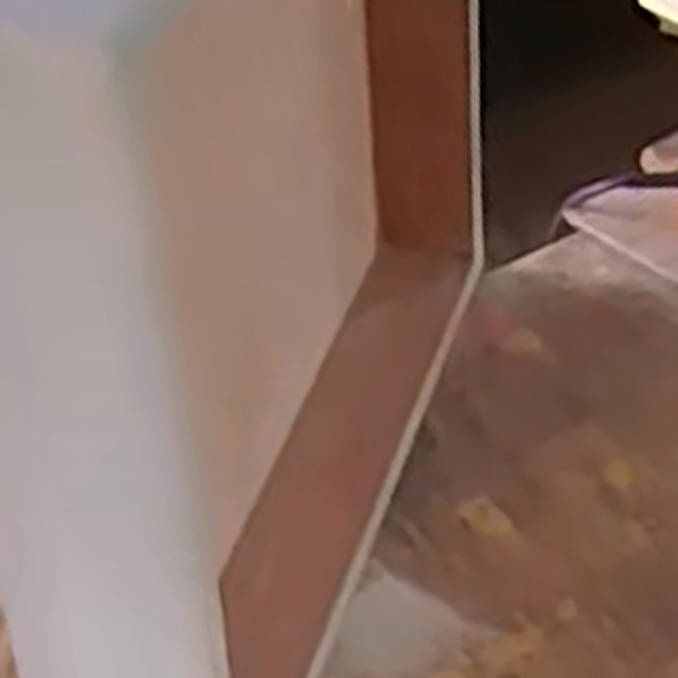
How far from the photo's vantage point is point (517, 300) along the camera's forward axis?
1.18 meters

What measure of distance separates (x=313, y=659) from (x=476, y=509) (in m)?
0.14

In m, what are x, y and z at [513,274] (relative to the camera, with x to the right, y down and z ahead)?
(0.127, -0.047, 1.210)

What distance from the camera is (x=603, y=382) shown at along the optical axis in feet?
3.64

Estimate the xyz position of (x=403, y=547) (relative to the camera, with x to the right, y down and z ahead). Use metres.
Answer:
(0.039, 0.124, 1.006)

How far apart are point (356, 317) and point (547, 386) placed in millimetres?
143

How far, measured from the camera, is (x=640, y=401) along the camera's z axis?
108.2 centimetres

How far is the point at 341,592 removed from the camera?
0.98m

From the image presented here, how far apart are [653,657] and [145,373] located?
15.73 inches

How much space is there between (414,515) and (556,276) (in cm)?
25.3

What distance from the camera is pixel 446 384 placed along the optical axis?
1118 mm

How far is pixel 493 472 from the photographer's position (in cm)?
106.4

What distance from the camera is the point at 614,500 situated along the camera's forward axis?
3.350 feet

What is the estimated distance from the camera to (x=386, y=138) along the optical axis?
1.21 meters

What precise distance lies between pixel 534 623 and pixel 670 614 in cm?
7.7

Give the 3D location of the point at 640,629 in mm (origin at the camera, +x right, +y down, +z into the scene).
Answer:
(168, 161, 942)

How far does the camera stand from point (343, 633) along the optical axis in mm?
950
